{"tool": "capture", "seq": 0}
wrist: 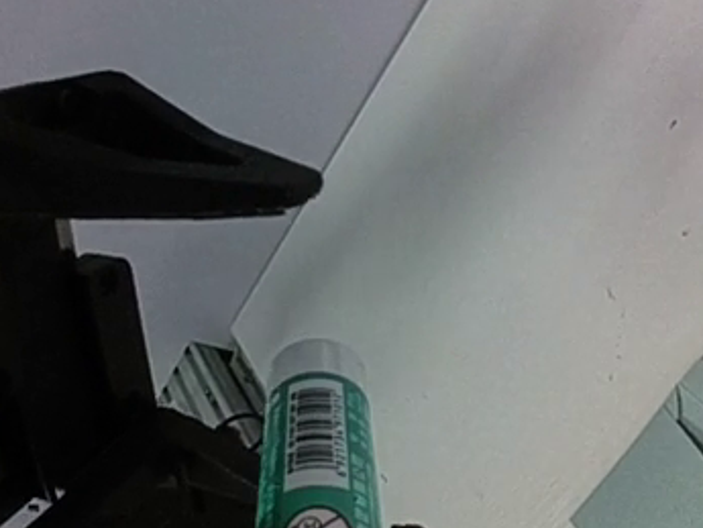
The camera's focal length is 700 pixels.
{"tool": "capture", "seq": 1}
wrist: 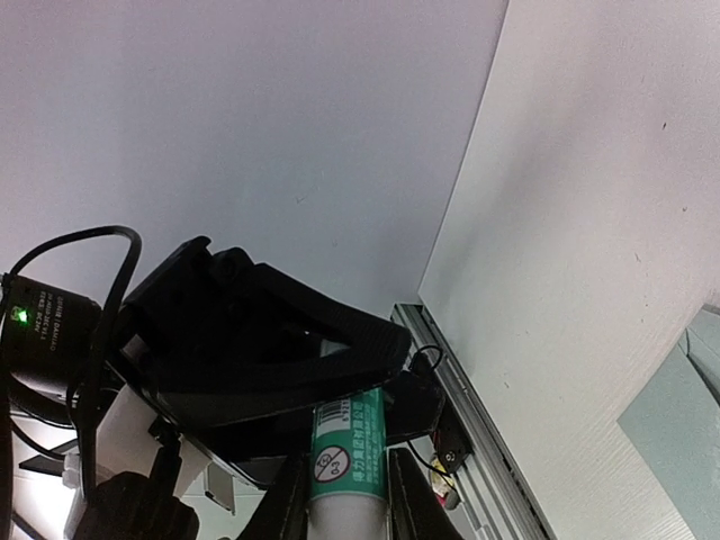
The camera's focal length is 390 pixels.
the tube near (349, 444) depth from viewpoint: 84 mm.
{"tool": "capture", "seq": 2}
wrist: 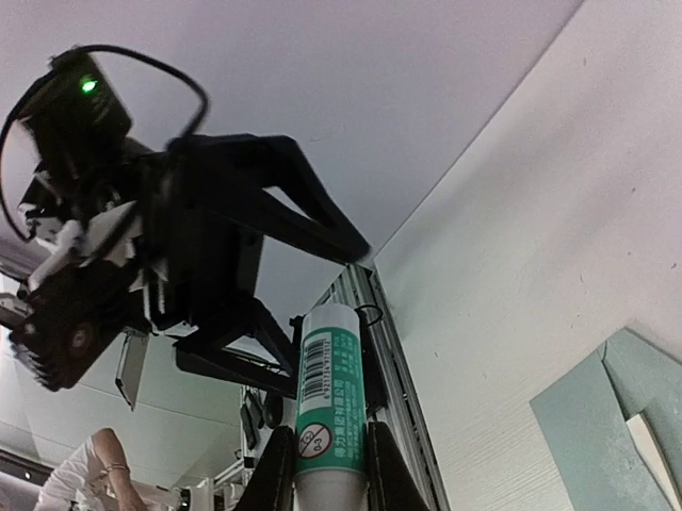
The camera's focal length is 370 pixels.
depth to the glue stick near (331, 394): 92 mm.
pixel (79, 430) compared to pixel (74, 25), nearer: Pixel (74, 25).
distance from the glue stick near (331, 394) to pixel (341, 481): 24 mm.
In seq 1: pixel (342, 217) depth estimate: 556 mm.
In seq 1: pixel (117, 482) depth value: 98 mm.
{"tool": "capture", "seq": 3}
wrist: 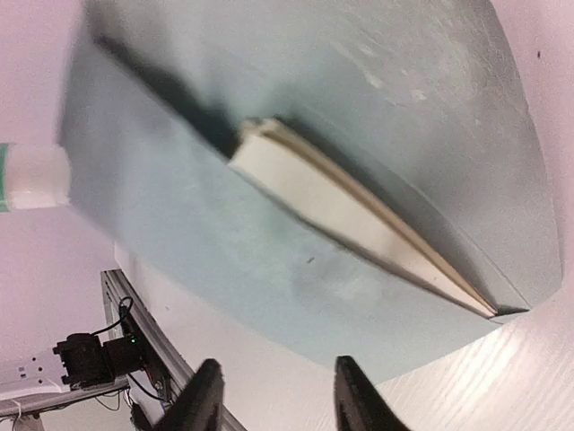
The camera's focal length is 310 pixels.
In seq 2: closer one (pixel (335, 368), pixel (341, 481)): Pixel (341, 481).
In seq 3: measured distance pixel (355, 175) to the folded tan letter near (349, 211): 20 mm.
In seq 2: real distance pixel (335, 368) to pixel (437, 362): 422 mm.
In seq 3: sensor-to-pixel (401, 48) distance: 132 mm.
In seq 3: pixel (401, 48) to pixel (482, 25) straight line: 44 mm.
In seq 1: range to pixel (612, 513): 253 mm.
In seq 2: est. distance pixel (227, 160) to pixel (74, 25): 485 mm.
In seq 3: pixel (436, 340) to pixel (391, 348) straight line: 27 mm.
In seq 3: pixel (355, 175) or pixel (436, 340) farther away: Pixel (355, 175).
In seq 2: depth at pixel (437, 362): 479 mm.
